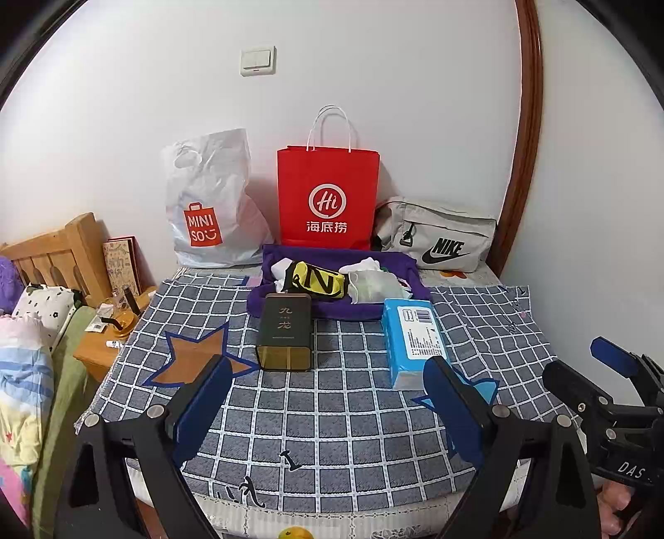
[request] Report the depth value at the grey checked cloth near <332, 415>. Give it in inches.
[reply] 12.7 inches
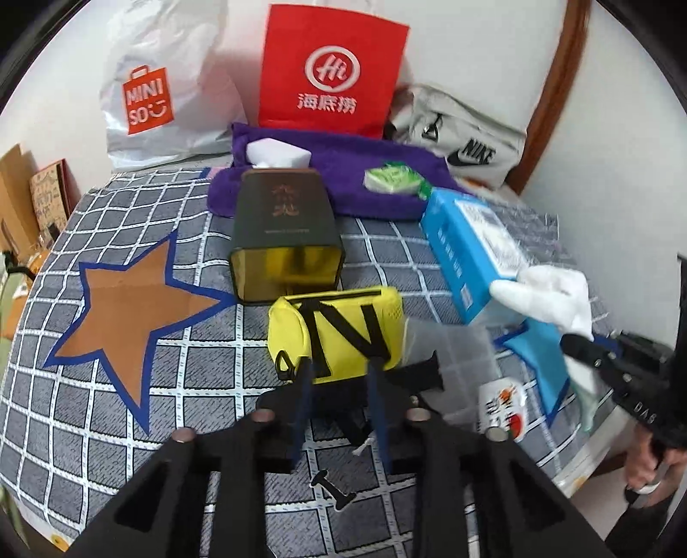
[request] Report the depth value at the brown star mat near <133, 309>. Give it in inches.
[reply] 6.9 inches
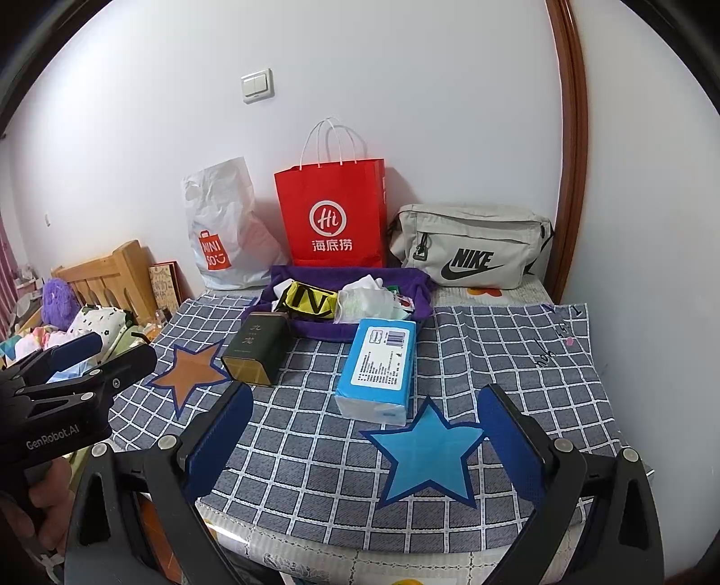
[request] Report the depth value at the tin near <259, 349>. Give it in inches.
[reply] 15.6 inches
